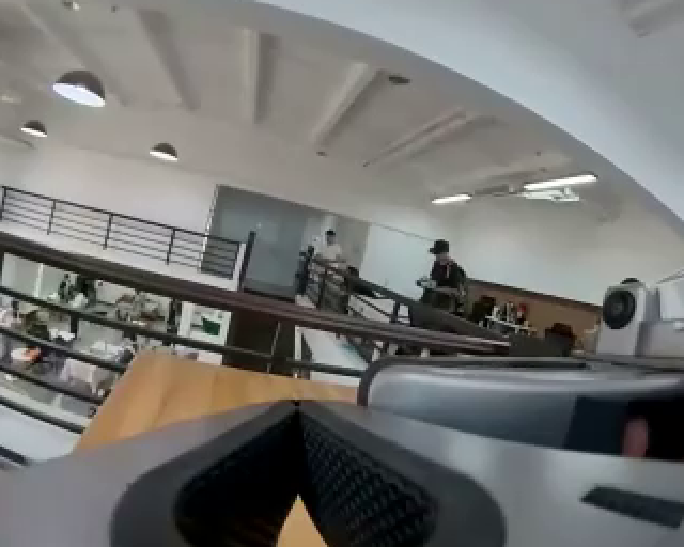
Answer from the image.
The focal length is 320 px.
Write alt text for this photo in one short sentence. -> A tilted view over a gripper shows two people standing by dark railings on the upper level of a white-walled building.
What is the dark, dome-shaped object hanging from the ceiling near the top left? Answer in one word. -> Lamp
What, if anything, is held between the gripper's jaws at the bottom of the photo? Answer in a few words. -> Nothing
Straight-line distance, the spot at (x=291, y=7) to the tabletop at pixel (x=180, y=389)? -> around 4.6 feet
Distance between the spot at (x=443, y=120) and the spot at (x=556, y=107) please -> around 9.9 feet
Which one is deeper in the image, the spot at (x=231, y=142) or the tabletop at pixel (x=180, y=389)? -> the spot at (x=231, y=142)
